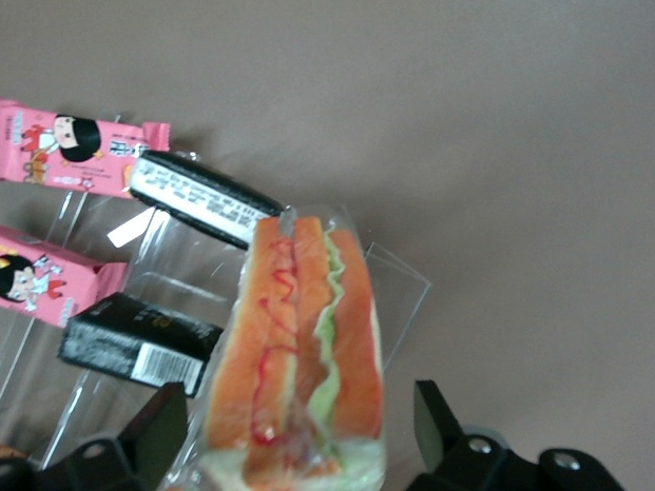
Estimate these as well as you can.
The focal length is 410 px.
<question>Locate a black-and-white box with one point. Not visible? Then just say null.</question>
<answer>(205, 199)</answer>
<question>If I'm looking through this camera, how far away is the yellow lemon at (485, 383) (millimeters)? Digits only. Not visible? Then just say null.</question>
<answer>null</answer>
